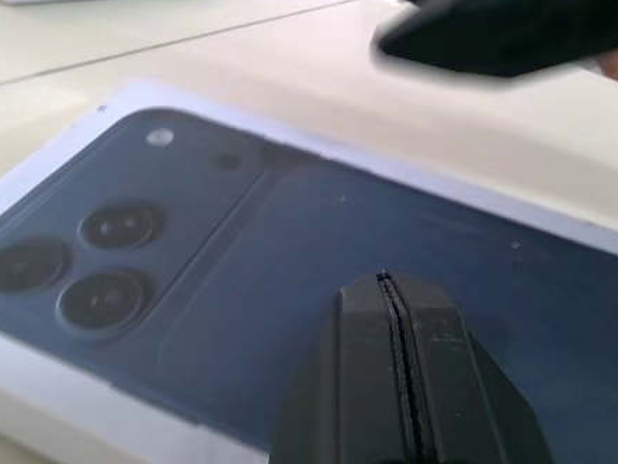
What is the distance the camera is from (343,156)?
0.496ft

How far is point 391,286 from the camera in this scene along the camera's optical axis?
8.5cm

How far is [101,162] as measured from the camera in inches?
5.39

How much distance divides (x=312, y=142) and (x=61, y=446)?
0.097 meters

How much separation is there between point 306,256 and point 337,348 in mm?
58

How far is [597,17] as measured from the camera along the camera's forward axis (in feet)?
0.359

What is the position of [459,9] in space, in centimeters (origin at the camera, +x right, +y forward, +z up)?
(3.0, 11.1, 4.5)

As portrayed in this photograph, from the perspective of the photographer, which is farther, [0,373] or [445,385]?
[0,373]

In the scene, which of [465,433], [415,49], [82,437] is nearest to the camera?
[465,433]

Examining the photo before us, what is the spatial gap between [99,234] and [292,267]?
4.1 cm

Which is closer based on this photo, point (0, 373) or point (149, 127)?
point (0, 373)

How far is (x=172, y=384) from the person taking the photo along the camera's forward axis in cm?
9.4

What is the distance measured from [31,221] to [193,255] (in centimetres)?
3.5

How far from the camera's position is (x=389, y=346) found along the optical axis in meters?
0.068

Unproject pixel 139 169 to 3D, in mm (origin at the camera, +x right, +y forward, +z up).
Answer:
(-41, 136, 15)

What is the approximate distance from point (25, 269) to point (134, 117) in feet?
0.195

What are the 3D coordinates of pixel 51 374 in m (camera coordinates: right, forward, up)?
(-0.043, 0.094, -0.024)

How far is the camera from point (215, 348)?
10.1 cm

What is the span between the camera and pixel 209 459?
0.086 metres

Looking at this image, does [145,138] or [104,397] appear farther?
[145,138]

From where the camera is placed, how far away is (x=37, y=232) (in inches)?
4.61

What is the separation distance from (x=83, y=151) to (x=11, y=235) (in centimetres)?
3.2

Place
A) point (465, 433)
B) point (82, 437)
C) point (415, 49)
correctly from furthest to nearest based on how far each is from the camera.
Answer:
point (415, 49) → point (82, 437) → point (465, 433)
